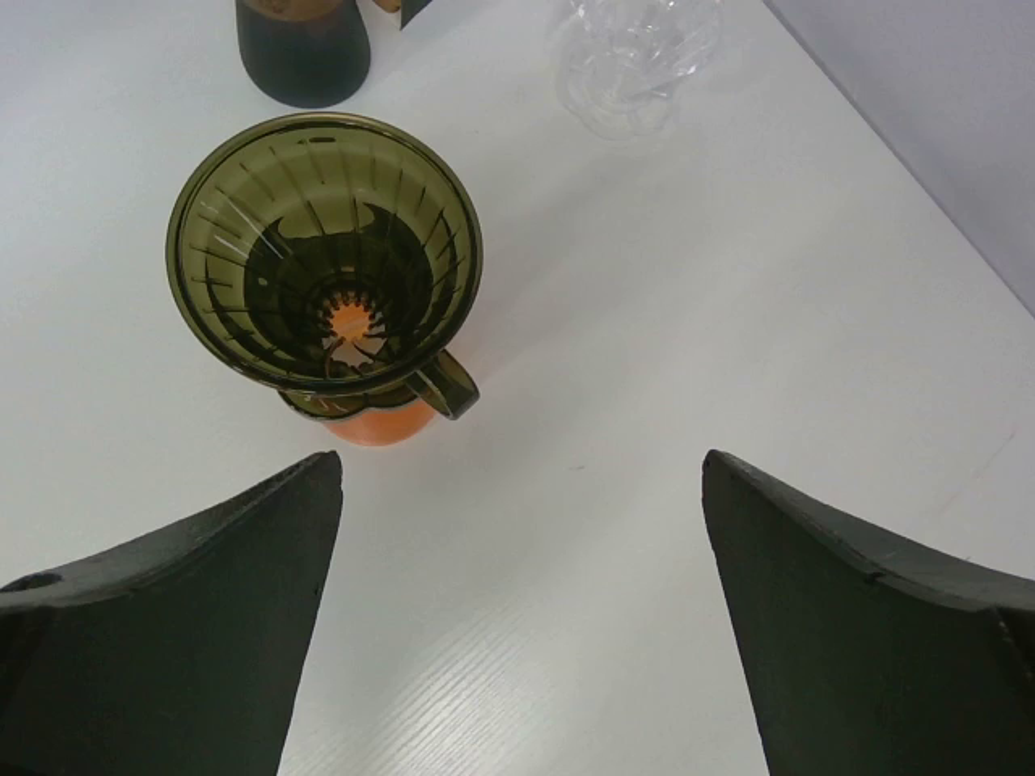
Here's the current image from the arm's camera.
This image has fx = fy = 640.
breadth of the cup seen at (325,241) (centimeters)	10.2
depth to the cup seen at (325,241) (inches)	10.5
